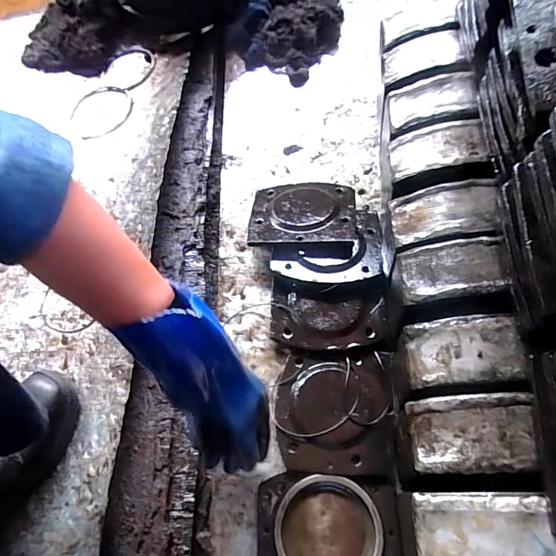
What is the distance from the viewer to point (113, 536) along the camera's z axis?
0.45 m

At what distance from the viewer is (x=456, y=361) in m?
0.36

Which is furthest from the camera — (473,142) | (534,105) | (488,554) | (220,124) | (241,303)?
(220,124)

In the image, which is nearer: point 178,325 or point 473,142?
point 178,325

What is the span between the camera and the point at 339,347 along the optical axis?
534mm

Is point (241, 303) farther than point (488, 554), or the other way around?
point (241, 303)

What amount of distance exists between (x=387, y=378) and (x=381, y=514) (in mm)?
159

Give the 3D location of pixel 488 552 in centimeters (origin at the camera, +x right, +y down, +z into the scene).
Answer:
(15.4, 20.1, 28.8)

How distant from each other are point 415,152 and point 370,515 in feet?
1.36

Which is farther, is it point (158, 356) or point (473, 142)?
point (473, 142)

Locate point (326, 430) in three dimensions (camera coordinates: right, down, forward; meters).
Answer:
(0.058, 0.184, 0.484)

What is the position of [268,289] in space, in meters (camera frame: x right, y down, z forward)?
(-0.013, 0.018, 0.606)

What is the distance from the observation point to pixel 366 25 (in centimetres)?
93.3

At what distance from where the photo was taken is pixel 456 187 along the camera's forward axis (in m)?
0.45

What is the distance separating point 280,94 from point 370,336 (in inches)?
21.53

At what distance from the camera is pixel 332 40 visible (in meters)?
0.91

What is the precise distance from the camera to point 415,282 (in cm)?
40.6

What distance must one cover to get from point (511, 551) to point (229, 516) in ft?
0.97

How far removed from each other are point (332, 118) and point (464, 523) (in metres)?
0.67

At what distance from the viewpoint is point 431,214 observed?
43.7cm

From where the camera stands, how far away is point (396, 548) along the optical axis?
1.415 feet

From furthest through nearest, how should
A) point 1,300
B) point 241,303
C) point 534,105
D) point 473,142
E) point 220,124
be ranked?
point 220,124 > point 1,300 > point 241,303 > point 473,142 > point 534,105

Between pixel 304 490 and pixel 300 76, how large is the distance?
760mm
